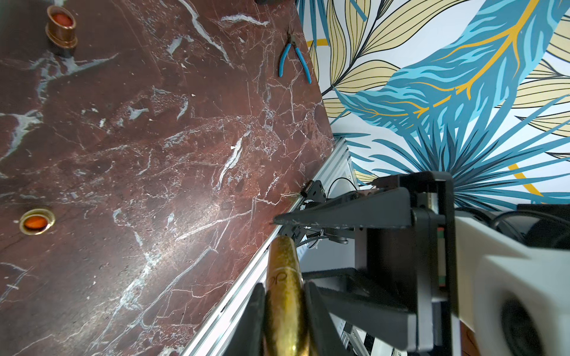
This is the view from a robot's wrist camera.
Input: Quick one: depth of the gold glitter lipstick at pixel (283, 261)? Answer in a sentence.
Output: Looking through the camera, the gold glitter lipstick at pixel (283, 261) is about 0.10 m away.
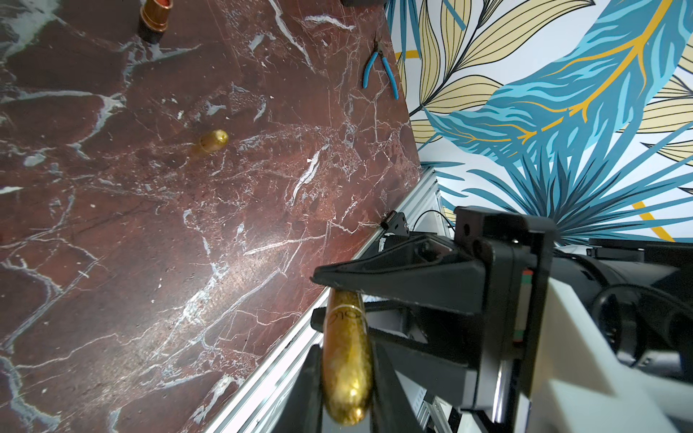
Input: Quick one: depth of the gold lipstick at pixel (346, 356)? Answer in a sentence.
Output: Looking through the camera, the gold lipstick at pixel (346, 356) is about 0.08 m away.
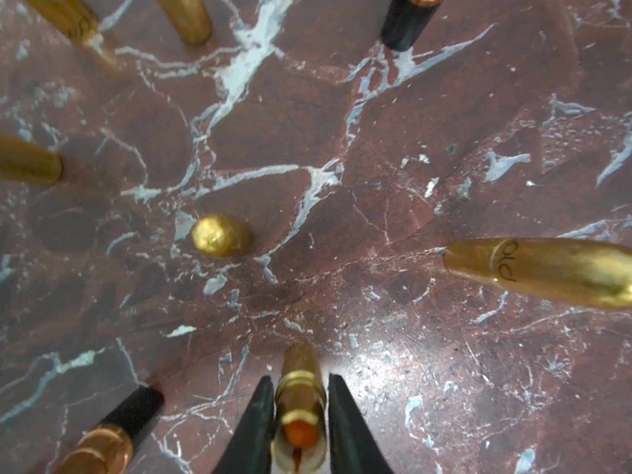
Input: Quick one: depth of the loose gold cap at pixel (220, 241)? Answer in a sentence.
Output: Looking through the camera, the loose gold cap at pixel (220, 241) is about 0.10 m away.
